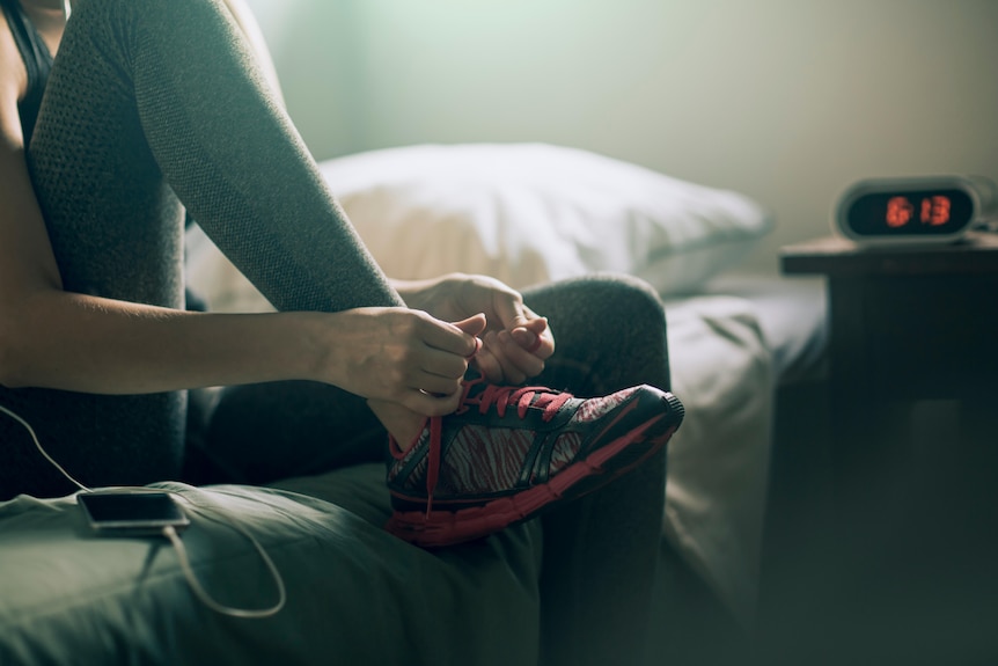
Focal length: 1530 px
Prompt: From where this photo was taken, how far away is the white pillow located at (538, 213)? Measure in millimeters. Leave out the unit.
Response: 1982

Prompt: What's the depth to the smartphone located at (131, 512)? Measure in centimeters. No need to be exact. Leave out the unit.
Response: 120

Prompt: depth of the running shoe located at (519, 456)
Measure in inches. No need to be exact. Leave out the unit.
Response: 52

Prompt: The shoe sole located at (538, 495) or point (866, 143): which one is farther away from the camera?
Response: point (866, 143)

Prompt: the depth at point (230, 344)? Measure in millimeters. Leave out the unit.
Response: 1336

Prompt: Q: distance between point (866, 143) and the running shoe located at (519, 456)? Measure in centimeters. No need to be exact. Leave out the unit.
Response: 140

